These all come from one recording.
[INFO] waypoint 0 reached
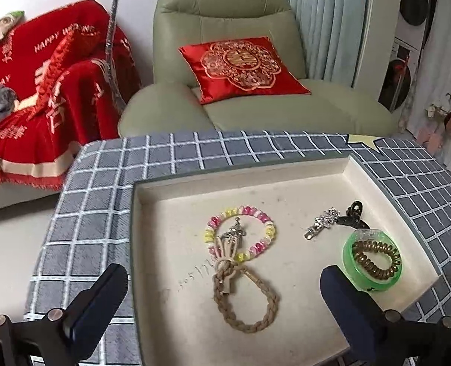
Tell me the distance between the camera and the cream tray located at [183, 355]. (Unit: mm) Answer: 137 millimetres
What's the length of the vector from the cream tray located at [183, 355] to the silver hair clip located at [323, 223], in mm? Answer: 190 millimetres
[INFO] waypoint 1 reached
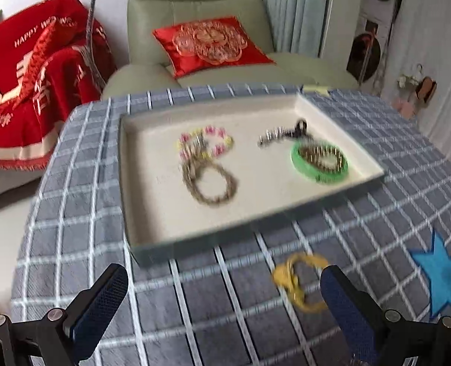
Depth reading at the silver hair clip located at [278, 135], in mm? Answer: 304 millimetres
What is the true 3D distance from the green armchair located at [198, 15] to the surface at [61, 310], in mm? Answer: 1260 millimetres
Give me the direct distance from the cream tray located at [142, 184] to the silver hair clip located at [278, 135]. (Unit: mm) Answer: 187 millimetres
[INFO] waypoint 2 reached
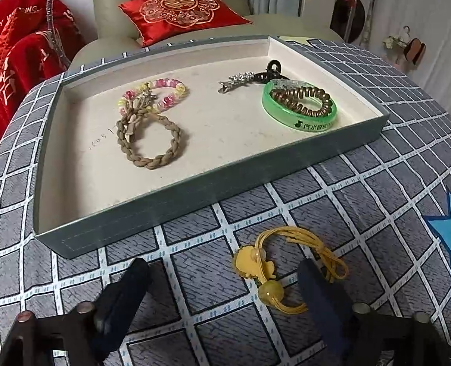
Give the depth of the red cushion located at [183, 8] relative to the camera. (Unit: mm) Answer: 673 millimetres
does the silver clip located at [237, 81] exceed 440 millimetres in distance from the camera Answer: No
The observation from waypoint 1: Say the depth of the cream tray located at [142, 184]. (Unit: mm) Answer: 238 millimetres
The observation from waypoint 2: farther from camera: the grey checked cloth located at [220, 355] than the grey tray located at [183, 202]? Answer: No
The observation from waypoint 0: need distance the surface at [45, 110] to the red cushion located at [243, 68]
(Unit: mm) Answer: 786 millimetres
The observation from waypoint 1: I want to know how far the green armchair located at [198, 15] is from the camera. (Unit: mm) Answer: 940 millimetres
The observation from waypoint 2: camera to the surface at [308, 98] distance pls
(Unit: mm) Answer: 215 millimetres
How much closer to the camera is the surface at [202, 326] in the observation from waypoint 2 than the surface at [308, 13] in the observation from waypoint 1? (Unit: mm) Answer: 812 millimetres
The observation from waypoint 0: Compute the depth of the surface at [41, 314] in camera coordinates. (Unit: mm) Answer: 138 millimetres
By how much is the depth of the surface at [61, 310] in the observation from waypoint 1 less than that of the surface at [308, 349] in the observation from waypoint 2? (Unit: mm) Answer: 33 millimetres
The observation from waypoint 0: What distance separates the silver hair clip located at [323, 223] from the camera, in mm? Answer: 232 millimetres
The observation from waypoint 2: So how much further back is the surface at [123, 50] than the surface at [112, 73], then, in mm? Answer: 298 millimetres
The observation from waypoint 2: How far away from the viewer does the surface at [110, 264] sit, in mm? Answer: 119 millimetres
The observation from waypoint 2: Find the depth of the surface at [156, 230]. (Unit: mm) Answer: 134 millimetres
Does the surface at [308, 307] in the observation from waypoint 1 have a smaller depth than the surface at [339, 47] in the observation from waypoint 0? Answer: Yes
